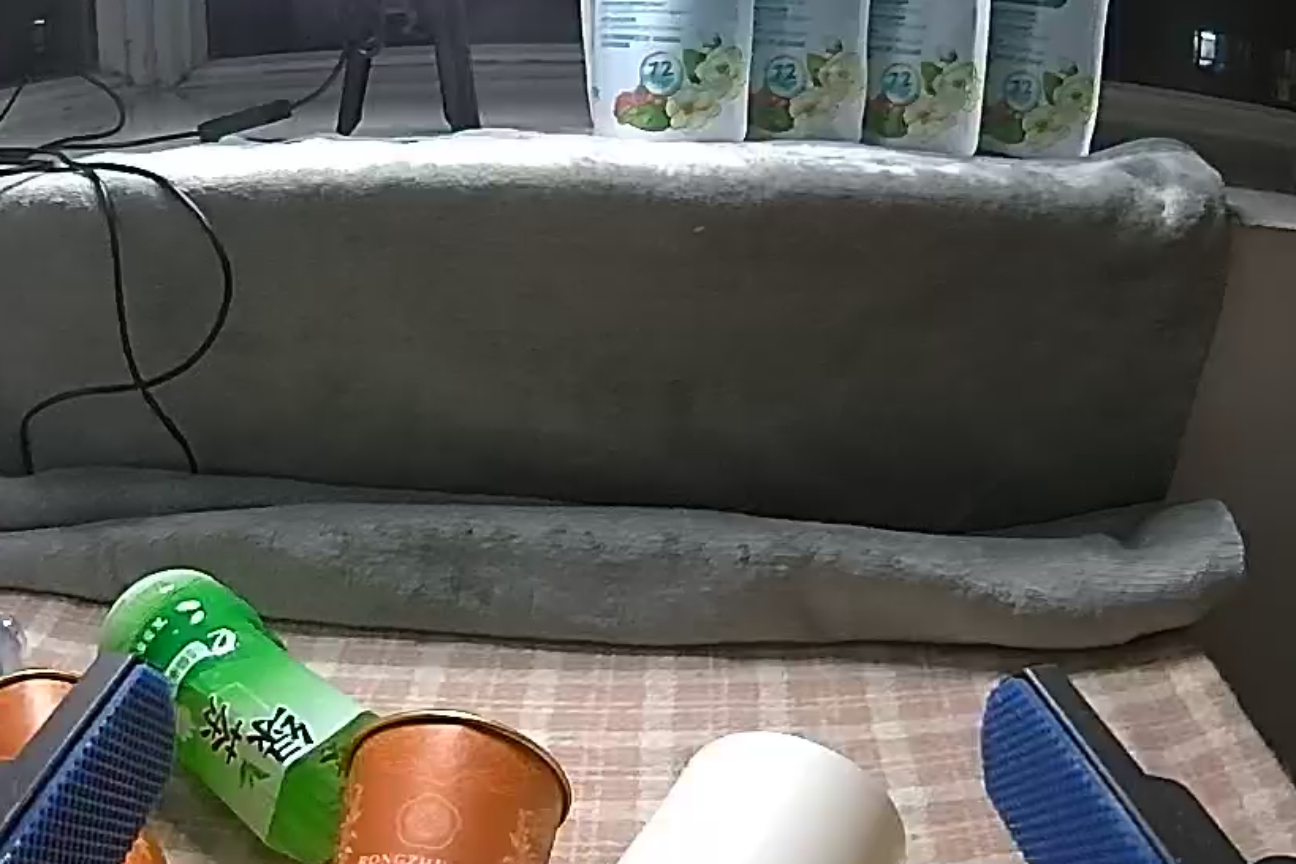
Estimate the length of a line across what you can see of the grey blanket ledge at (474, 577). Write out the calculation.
True span ~ 5.9 cm
Edges: (473, 635), (477, 499)
Span in pixels = sqrt((477 - 473)**2 + (635 - 499)**2) = 136 px
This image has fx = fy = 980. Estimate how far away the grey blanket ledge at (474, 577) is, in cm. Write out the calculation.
Depth = focal length * true span / span in pixels = 980 * 5.9 / 136 = 42.5 cm
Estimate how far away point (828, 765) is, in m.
0.247
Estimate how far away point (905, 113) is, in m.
0.493
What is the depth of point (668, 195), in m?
0.393
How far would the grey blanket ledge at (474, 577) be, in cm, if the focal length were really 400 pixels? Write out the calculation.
Depth = focal length * true span / span in pixels = 400 * 5.9 / 136 = 17.4 cm
